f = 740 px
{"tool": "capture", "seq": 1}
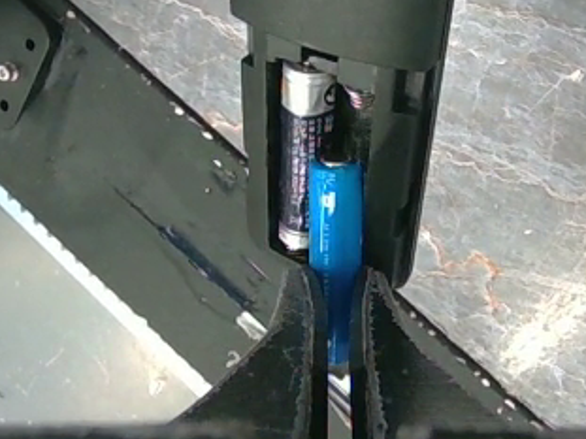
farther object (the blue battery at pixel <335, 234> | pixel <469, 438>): blue battery at pixel <335, 234>
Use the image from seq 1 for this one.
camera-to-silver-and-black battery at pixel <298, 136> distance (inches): 5.3
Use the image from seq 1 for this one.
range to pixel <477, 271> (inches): 12.3
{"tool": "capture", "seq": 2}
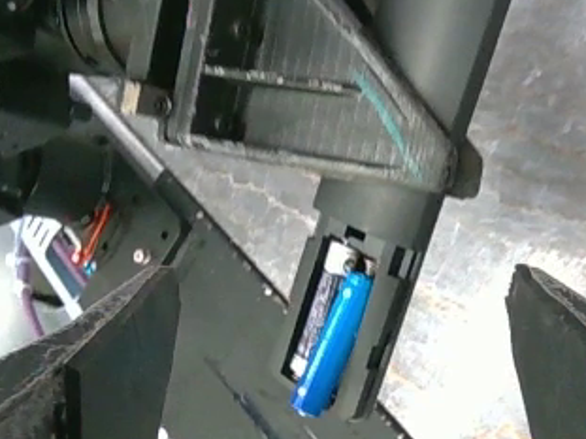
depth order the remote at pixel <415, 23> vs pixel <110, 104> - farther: pixel <110, 104>
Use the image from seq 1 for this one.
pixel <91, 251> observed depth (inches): 16.2
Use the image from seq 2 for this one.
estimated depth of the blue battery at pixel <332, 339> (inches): 8.3
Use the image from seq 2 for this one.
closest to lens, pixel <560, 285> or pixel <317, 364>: pixel <560, 285>
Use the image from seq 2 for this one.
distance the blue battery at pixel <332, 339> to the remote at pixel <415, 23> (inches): 3.6
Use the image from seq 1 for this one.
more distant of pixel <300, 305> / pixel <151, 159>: pixel <151, 159>
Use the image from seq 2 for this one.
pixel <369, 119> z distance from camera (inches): 8.0
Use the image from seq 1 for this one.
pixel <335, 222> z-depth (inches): 5.3
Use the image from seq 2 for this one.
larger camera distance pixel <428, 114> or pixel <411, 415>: pixel <411, 415>
